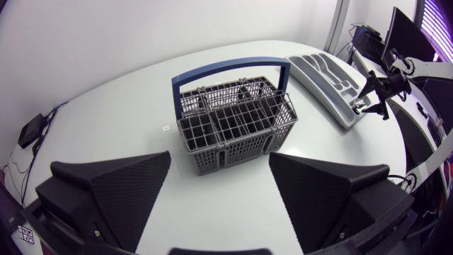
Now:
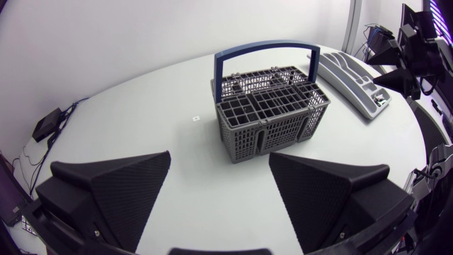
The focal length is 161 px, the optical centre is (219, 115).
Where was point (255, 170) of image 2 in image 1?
[223, 180]
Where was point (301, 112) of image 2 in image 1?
[264, 133]
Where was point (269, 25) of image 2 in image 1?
[248, 25]
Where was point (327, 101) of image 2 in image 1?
[294, 119]
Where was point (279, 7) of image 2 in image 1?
[260, 6]
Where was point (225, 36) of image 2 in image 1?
[201, 36]
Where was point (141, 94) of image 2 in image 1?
[116, 100]
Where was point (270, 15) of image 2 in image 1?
[250, 14]
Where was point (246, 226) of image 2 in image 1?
[211, 235]
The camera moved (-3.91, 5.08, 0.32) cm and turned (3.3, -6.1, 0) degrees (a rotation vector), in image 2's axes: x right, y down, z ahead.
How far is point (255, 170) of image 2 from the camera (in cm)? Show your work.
Same point in image 1: (223, 180)
Lens distortion: too large to triangulate
Depth by eye ~ 31.2 cm
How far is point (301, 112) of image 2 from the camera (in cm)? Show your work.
Same point in image 1: (264, 133)
Lens distortion: too large to triangulate
Depth by eye ~ 25.9 cm
